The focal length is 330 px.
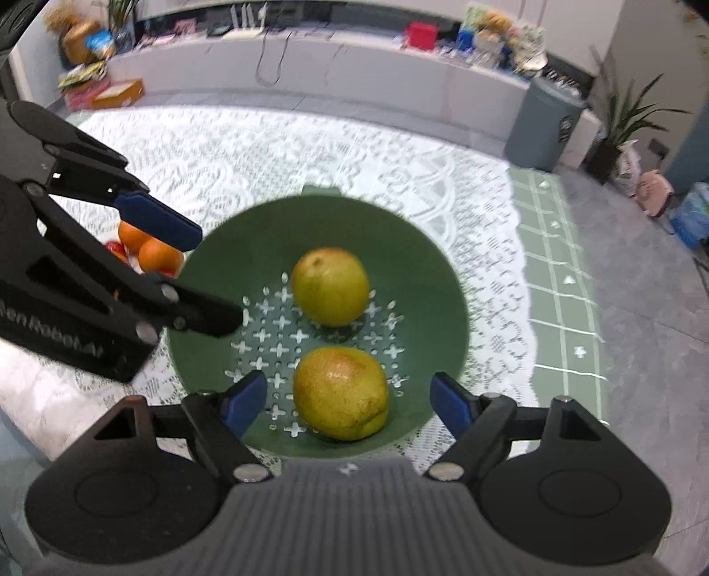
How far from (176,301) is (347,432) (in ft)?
0.38

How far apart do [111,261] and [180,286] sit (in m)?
0.03

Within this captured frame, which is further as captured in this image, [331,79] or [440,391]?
[331,79]

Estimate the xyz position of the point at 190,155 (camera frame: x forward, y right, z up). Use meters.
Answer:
(0.416, -0.233, 0.210)

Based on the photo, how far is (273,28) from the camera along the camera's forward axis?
1.26 m

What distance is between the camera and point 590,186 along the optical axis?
127.4 cm

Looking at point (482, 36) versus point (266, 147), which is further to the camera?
point (482, 36)

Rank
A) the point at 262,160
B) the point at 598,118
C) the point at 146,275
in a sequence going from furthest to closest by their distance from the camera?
the point at 598,118
the point at 262,160
the point at 146,275

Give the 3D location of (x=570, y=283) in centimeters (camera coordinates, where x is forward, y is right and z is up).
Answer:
(34.0, 26.8, 1.9)

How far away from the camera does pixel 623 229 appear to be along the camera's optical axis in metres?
1.13

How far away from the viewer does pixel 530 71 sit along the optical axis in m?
1.11

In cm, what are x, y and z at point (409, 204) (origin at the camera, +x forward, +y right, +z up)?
(38.3, 7.1, 11.3)

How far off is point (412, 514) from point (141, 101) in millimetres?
2230

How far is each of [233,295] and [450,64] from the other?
1.42 m

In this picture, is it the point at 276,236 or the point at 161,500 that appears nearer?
the point at 161,500

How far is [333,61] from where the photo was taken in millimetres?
1230

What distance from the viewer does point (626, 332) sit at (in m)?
0.82

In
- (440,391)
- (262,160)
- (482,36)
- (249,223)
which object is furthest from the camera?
(482,36)

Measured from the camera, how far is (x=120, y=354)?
7.2 centimetres

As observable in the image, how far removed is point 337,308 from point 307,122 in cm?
37.6

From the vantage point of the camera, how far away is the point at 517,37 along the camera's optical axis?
1036 millimetres

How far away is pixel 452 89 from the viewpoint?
1219 mm

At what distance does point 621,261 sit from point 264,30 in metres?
1.97
